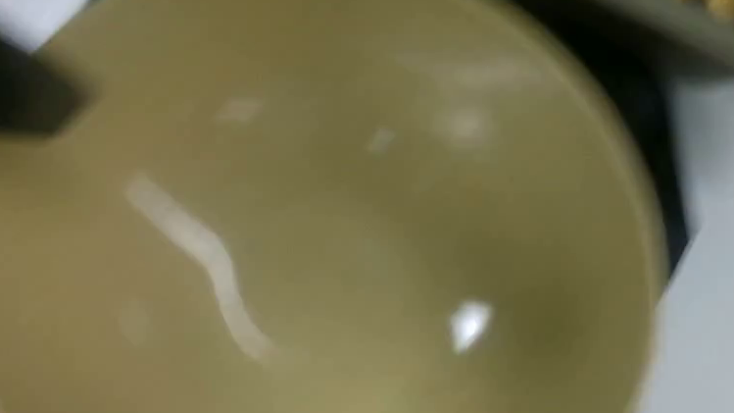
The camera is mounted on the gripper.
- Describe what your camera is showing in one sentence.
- A close-up of a shiny, yellowish-tan bowl fills most of the view, with dark shapes at the upper left and upper right and a pale grey surface along the right side.
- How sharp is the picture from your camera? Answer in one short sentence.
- The picture is quite blurry, with soft edges throughout.
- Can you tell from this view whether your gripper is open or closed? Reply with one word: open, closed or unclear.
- Unclear
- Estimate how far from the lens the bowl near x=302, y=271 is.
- 36.3 cm.
